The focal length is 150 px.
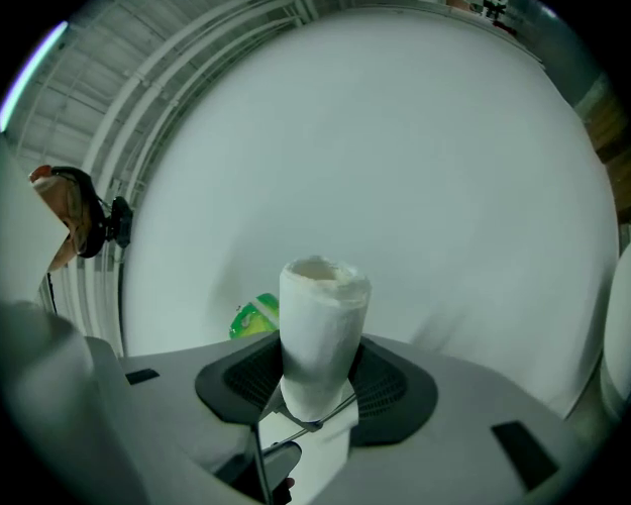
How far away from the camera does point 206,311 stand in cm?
31.8

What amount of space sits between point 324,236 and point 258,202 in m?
0.156

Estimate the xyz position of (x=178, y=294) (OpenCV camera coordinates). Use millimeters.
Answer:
(-417, 128, 363)

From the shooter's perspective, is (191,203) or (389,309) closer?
(389,309)

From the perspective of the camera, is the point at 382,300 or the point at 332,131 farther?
the point at 332,131

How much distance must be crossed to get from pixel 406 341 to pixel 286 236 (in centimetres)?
26.1

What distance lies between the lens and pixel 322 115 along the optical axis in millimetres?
261

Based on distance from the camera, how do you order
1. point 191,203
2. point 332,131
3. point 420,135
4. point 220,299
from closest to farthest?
point 420,135
point 332,131
point 220,299
point 191,203

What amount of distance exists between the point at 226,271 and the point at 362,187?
315 millimetres

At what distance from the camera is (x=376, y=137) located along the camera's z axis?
0.733 feet

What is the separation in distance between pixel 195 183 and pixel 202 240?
213mm

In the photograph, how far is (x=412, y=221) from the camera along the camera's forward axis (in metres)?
0.201

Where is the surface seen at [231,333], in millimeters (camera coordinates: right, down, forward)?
(-115, 112, 180)

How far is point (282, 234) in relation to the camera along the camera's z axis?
26.6 cm

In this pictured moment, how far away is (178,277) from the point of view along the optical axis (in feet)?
1.206

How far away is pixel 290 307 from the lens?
0.082 metres

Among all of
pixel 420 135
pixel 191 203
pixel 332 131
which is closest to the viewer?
pixel 420 135

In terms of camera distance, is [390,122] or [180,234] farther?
[180,234]

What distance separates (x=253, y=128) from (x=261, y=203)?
241 millimetres

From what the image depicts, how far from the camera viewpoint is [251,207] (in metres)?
0.293

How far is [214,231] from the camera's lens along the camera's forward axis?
1.068 ft

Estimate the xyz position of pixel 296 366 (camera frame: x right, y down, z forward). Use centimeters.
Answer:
(-1.3, 7.4, 8.5)

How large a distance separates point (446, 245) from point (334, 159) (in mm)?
232
